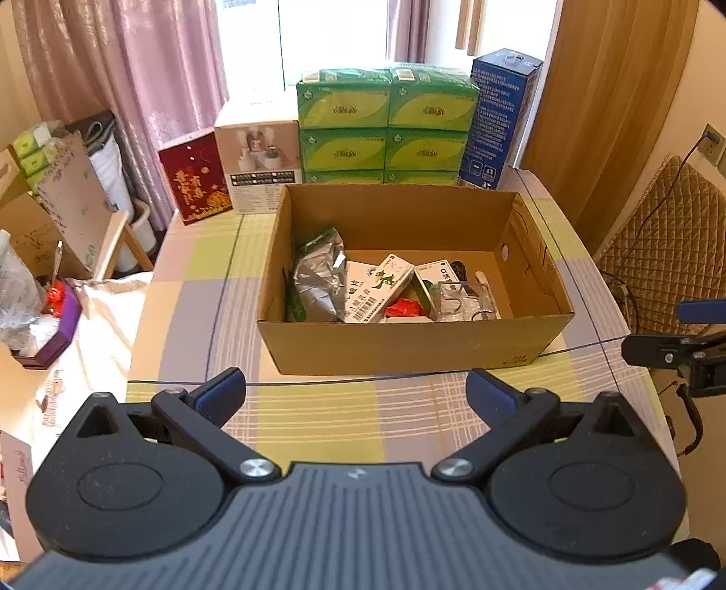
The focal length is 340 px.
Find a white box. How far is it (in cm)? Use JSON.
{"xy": [381, 287], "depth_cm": 41.5}
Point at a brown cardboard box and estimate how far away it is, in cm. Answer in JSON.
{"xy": [376, 222], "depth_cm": 47.0}
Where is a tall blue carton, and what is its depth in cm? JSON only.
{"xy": [505, 76], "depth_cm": 39.5}
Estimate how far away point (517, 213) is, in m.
0.424
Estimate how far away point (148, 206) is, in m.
1.315
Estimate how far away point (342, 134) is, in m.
0.460
